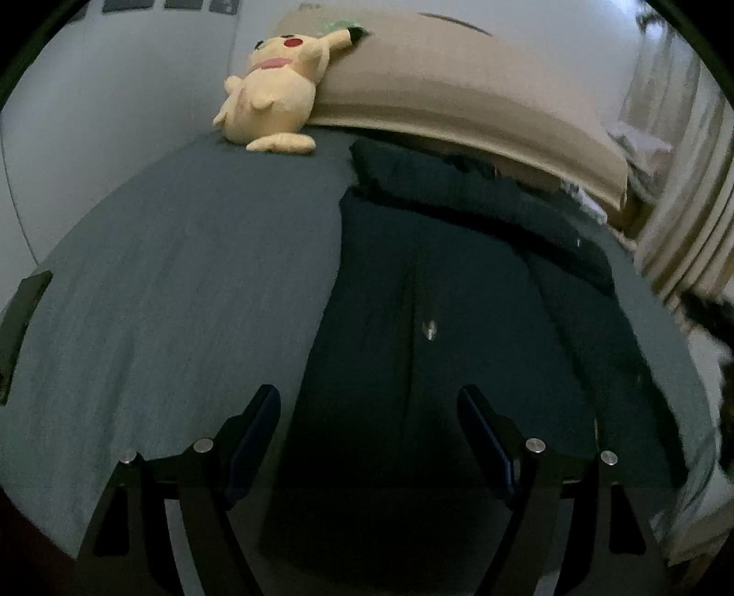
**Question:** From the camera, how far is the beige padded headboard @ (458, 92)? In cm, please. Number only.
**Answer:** 48.2

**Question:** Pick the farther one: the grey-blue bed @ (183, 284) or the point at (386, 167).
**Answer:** point at (386, 167)

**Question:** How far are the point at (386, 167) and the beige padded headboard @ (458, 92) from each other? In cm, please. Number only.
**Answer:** 39.8

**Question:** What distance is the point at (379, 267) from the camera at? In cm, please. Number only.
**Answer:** 25.0

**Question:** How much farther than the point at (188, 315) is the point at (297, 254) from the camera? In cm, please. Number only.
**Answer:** 6.9

